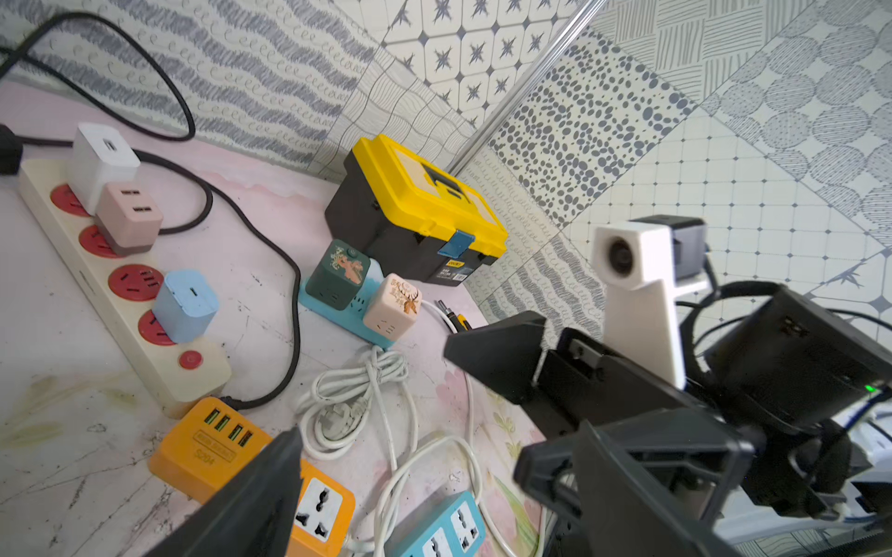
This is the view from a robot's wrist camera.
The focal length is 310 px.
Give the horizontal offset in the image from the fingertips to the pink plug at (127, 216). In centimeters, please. left by 25.1 centimeters
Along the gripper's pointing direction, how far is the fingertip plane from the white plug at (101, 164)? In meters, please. 0.197 meters
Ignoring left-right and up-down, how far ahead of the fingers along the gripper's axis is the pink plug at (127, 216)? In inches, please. 7.1 inches
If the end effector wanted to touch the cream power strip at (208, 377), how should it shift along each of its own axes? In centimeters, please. left by 19.8 centimeters, down by 10.9 centimeters, forward by 13.9 centimeters
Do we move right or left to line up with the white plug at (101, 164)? left
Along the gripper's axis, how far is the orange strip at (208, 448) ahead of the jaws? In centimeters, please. 9.2 centimeters
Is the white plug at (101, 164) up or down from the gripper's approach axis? up
